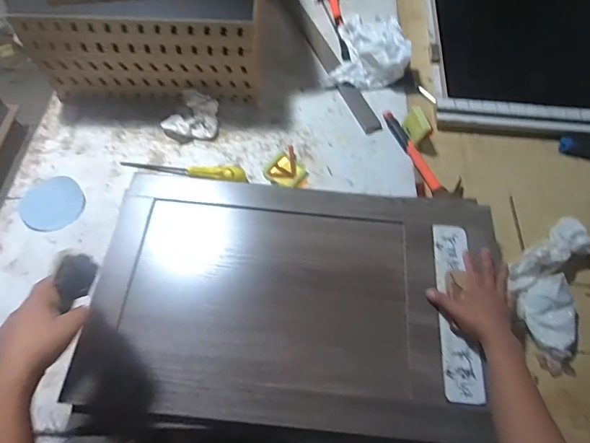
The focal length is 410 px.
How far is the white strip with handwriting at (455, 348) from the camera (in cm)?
64.1
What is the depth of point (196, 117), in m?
0.848
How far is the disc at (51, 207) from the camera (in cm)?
78.9
